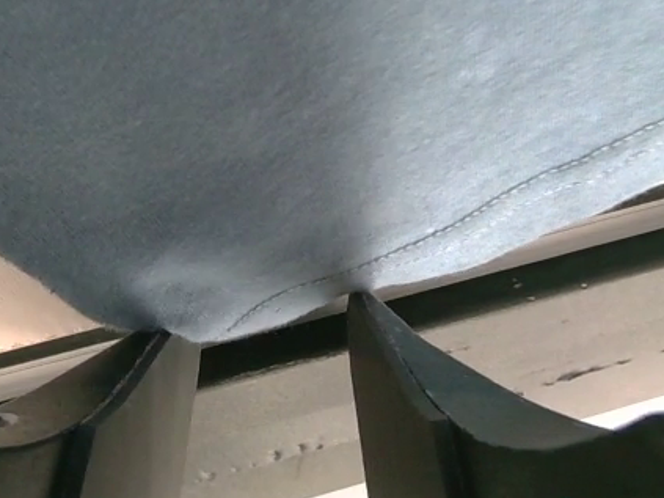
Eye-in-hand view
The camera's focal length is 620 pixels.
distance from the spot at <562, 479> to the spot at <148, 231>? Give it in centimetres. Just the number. 7.1
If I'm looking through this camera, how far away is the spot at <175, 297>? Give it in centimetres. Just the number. 11.4
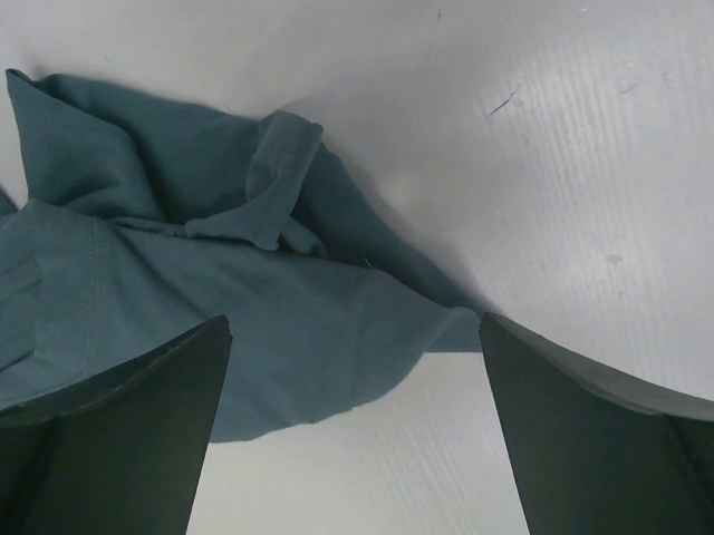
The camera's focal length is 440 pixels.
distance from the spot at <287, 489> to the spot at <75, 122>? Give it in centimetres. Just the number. 27.1
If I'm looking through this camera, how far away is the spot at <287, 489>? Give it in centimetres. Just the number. 31.7
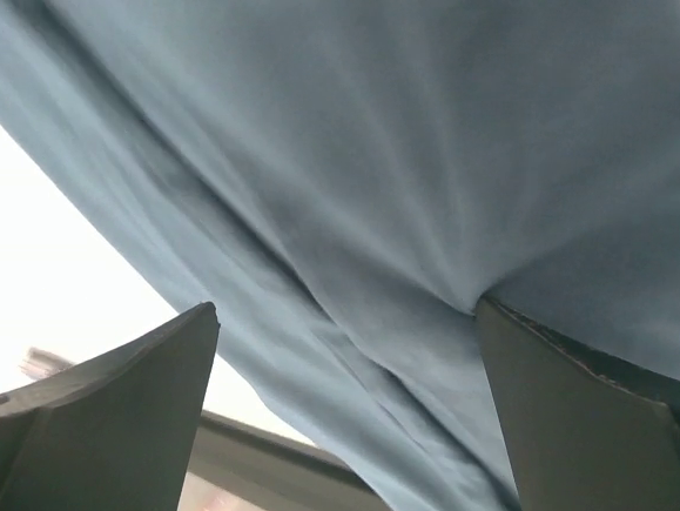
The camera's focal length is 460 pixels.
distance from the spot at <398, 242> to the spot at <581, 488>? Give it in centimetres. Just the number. 9.0
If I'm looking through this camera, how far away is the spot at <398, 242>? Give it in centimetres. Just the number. 15.6
